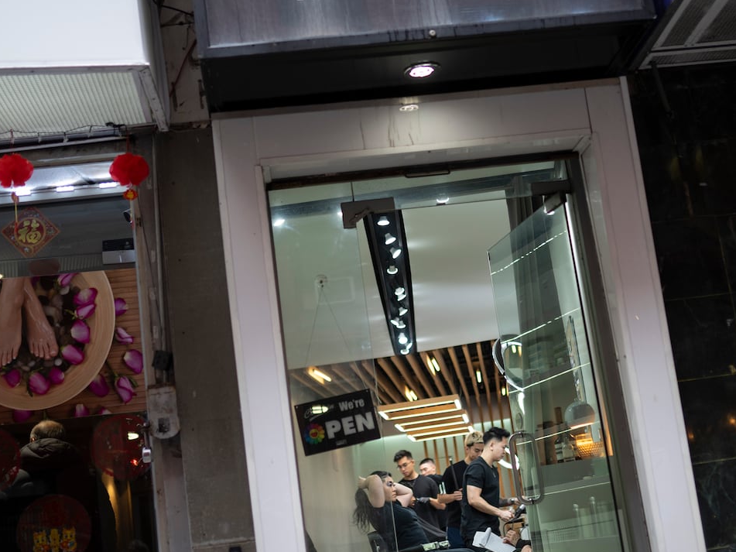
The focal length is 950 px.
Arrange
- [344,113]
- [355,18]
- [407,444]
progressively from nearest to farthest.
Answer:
[355,18] → [344,113] → [407,444]

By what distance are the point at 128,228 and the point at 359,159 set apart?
1076 millimetres

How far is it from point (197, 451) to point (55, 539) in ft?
2.39

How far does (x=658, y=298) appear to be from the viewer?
13.3 ft

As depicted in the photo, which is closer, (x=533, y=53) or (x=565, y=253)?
(x=533, y=53)

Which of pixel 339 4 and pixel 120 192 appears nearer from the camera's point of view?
pixel 339 4

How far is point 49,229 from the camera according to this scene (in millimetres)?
4265

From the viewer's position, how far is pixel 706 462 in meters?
3.95

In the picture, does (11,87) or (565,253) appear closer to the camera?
(11,87)

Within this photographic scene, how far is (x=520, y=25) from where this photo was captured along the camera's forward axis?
3525mm

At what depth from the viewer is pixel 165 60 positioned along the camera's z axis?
4207 millimetres

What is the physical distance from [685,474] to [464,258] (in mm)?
3789

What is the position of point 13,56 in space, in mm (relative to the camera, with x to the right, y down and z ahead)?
(-1221, -756, 3318)

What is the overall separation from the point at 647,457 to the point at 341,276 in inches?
61.4

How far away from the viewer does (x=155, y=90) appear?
3.67 metres

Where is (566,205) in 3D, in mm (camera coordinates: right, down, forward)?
(938, -334, 4446)

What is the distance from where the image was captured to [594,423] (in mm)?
4377

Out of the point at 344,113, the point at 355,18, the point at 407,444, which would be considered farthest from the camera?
the point at 407,444

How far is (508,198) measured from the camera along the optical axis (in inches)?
196

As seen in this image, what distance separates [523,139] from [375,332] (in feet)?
3.84

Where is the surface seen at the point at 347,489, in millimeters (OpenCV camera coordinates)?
(-86, 928, 4143)

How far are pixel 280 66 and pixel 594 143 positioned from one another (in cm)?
145

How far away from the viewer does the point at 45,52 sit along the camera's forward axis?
334 centimetres
